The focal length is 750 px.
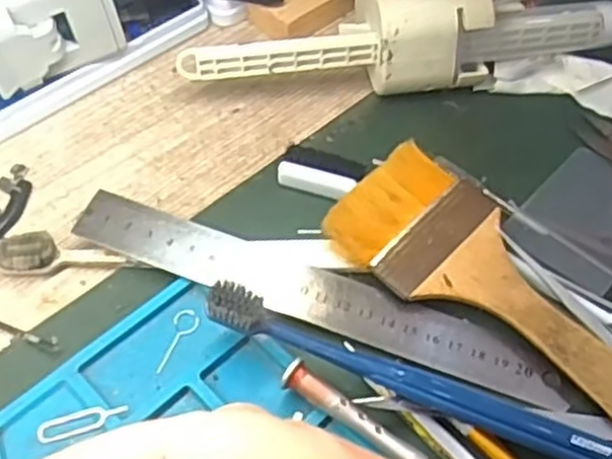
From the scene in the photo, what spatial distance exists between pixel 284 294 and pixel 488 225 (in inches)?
3.80

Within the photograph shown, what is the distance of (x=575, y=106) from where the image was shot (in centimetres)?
40.2

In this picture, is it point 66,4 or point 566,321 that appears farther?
point 66,4

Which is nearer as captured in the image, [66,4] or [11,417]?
[11,417]

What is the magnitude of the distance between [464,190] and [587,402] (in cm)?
10.5

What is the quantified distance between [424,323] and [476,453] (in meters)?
0.059

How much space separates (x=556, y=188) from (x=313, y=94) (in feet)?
0.453

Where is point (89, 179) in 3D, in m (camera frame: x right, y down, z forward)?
(-0.104, -0.024, 0.369)

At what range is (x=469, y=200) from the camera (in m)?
0.340

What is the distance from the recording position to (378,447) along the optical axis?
284 millimetres

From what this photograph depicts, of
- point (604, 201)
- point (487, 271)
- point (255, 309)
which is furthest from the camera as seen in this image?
point (604, 201)

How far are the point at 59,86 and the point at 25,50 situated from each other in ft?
0.106

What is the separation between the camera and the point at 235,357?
31.5cm

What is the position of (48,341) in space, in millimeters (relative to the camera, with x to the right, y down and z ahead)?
(-105, 46, 316)

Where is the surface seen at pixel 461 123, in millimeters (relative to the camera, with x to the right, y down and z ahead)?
(82, -56, 392)

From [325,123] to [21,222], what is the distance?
0.512ft

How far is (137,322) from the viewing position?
320mm

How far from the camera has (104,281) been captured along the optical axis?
33.5 cm

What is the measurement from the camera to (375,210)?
0.338 metres

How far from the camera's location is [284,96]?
0.407 m

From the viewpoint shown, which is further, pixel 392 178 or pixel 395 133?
pixel 395 133

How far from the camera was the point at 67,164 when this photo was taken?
1.232 feet

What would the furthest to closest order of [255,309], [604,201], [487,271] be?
[604,201]
[487,271]
[255,309]
